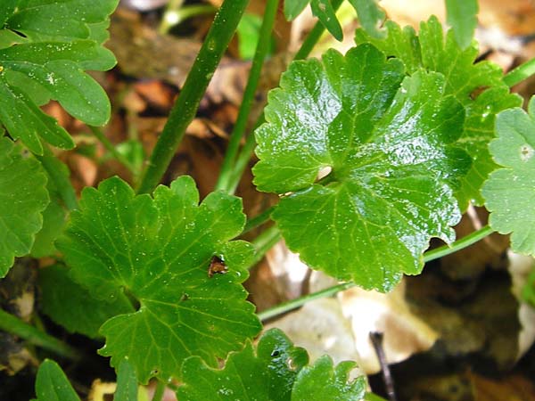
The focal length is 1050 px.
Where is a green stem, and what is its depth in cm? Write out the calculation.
Position in the image: (346, 286)
Endpoints: (259, 316), (492, 231)
Apparent size = sqrt((492 - 259)**2 + (316 - 231)**2) = 248 px
Actual size ~ 4.4 cm
Distance = focal length * actual size / apparent size = 1050 * 4.4 / 248 = 18.6 cm
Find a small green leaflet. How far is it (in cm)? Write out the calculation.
Position in the image: (362, 162)
Endpoints: (348, 52), (383, 290)
Apparent size = sqrt((383 - 348)**2 + (290 - 52)**2) = 241 px
Actual size ~ 3.9 cm
Distance = focal length * actual size / apparent size = 1050 * 3.9 / 241 = 17.0 cm
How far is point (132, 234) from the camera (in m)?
0.169
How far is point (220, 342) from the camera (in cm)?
17.1
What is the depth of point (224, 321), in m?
0.170
